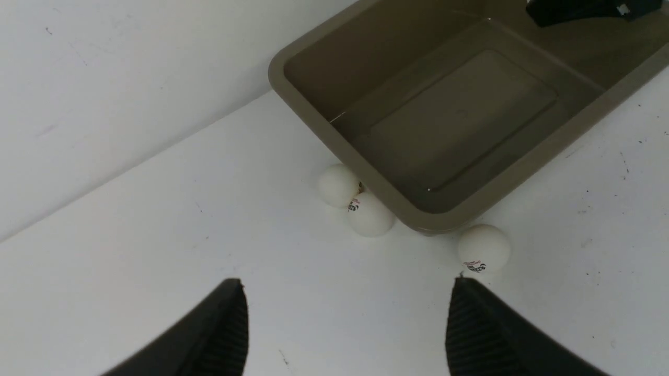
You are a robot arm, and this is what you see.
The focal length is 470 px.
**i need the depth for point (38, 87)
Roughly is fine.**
Its depth is about 15 inches.

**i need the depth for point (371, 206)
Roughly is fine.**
Its depth is about 16 inches.

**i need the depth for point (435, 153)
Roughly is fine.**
Its depth is about 18 inches.

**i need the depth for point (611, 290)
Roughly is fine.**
Its depth is about 15 inches.

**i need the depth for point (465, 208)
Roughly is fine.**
Its depth is about 13 inches.

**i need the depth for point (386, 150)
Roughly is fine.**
Its depth is about 18 inches.

